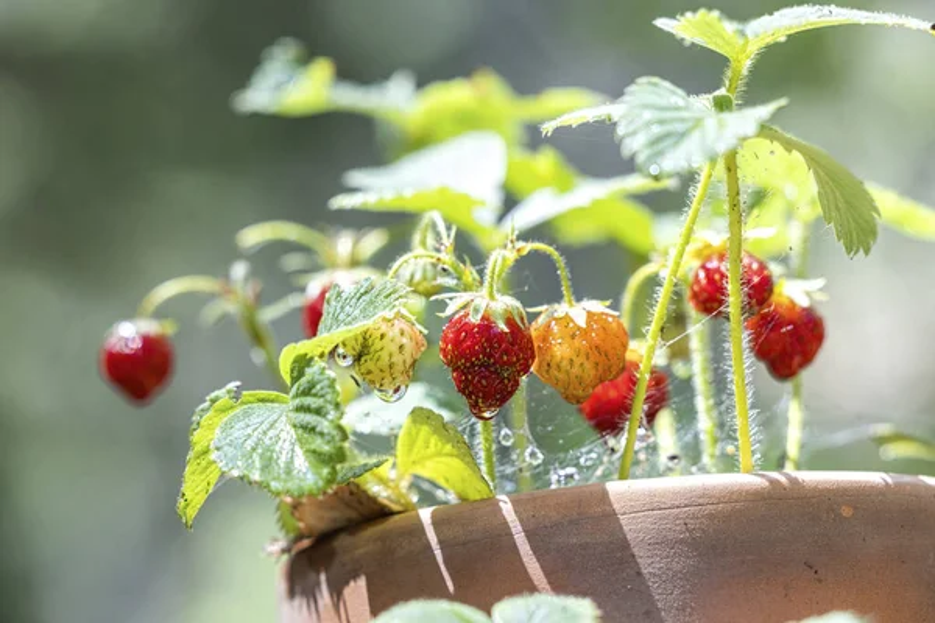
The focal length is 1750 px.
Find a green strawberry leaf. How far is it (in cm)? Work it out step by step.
Location: (772, 27)
Opposite edges: (659, 27), (927, 24)
Apparent size = √((927 - 659)² + (27 - 24)²) = 268 px
True size ≈ 4.0 cm
Distance from the camera = focal length · true size / apparent size = 1750 · 4.0 / 268 = 26.1 cm
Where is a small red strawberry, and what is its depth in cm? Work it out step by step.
Location: (488, 354)
Opposite edges: (480, 418), (493, 301)
Apparent size = √((493 - 480)² + (418 - 301)²) = 118 px
True size ≈ 1.8 cm
Distance from the camera = focal length · true size / apparent size = 1750 · 1.8 / 118 = 26.7 cm
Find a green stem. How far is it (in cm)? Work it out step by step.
Location: (737, 310)
Opposite edges: (731, 151), (744, 472)
Apparent size = √((744 - 731)² + (472 - 151)²) = 321 px
True size ≈ 5.0 cm
Distance from the camera = focal length · true size / apparent size = 1750 · 5.0 / 321 = 27.3 cm
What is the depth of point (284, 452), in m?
0.247
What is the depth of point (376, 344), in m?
0.273
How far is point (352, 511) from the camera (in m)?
0.285
